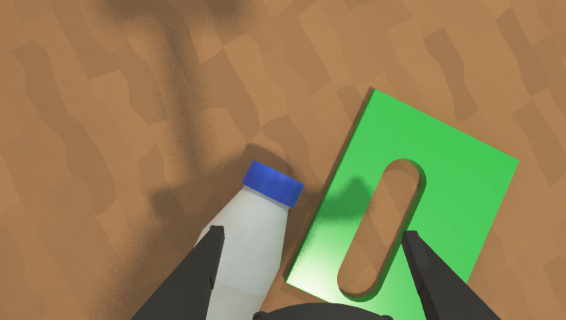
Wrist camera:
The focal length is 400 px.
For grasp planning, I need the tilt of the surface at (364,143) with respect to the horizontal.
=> Approximately 0 deg
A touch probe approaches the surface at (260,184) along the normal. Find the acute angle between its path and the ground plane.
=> Approximately 66 deg
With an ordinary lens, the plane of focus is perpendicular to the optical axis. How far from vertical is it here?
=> Approximately 85 deg
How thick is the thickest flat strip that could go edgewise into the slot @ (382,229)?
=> Approximately 2.6cm
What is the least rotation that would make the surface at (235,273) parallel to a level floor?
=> Approximately 3 deg
